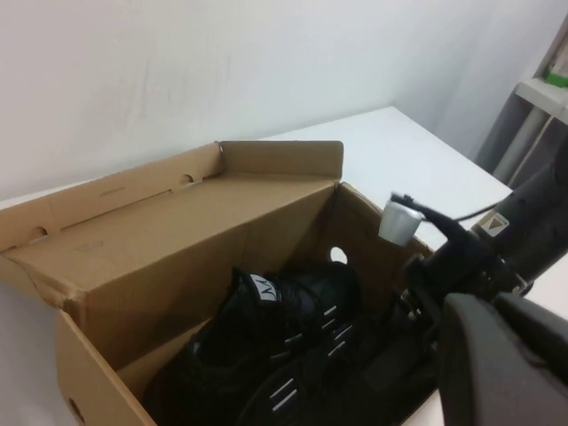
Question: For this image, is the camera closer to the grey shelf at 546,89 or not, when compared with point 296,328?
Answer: Nope.

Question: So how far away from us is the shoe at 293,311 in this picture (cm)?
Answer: Roughly 48.2 centimeters.

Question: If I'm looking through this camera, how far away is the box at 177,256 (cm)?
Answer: Roughly 45.0 centimeters.

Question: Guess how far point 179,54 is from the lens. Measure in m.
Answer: Roughly 0.649 meters.

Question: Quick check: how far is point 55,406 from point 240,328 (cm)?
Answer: Roughly 17.0 centimeters.

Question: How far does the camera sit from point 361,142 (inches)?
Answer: Roughly 35.8 inches.

